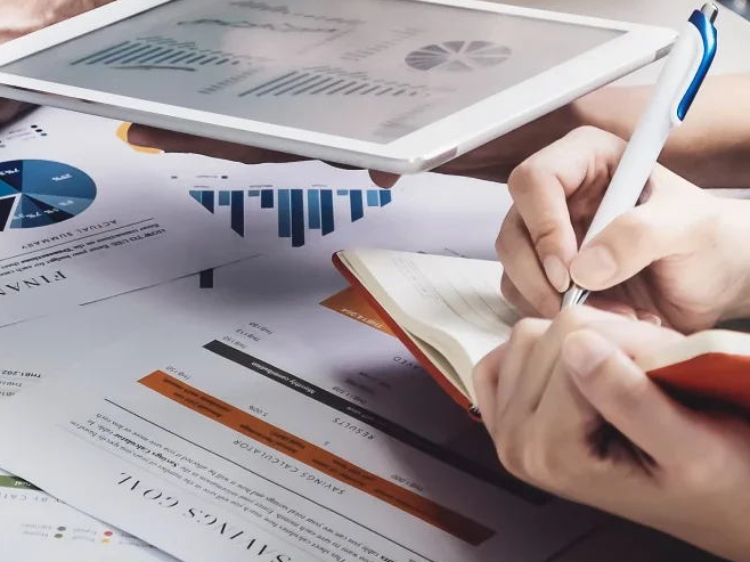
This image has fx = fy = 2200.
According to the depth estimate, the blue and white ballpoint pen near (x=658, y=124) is 79.9 centimeters from the camera.
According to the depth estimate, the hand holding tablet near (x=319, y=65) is 88.4 centimeters from the camera.
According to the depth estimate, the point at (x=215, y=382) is 80.6 centimeters from the camera.
